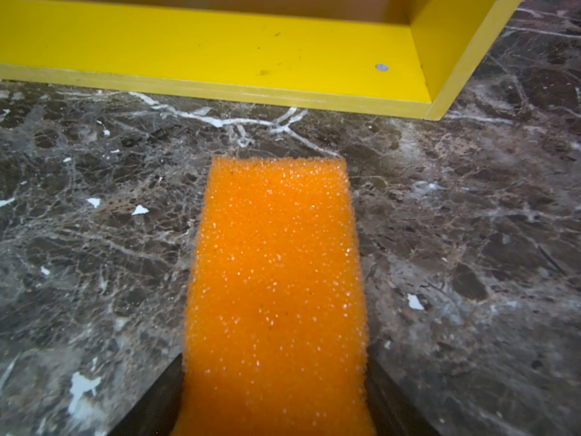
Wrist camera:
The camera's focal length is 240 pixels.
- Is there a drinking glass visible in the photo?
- No, there is no drinking glass visible.
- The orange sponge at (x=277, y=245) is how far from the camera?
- around 10.3 cm
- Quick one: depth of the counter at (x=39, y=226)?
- around 12.2 cm
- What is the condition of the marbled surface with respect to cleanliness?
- Littered with small white flakes
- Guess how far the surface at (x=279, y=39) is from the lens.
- around 20.5 cm
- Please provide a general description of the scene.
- A porous, rectangular object is at the bottom center of the view, in front of a dark, marbled surface with pale veins. Part of a bright yellow structure is visible along the top, and several small white flakes are scattered on the surface.
